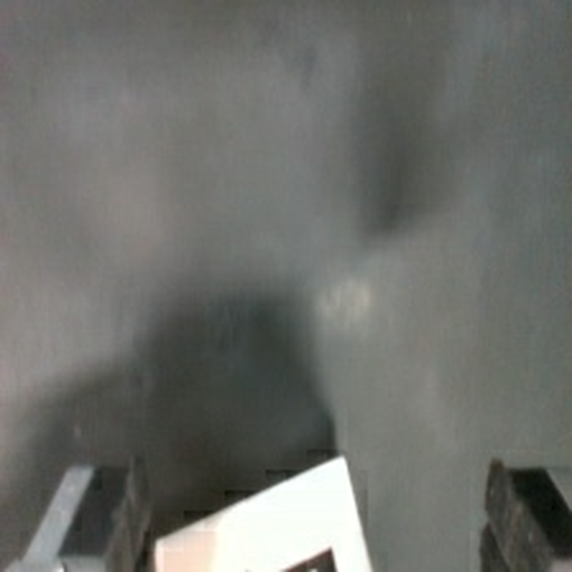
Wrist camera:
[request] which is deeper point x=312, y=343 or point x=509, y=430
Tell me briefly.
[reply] Point x=509, y=430, by depth.
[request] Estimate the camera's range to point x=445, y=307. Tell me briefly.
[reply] It's 113 millimeters away.
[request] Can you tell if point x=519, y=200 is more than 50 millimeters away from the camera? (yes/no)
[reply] Yes
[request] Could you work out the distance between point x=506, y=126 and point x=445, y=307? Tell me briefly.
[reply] roughly 30 millimeters
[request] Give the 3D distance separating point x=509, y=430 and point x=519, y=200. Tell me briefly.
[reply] My estimate is 47 millimeters.
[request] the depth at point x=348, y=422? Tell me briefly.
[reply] Close to 119 millimeters.
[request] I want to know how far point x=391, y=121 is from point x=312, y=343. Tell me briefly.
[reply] I get 38 millimeters.
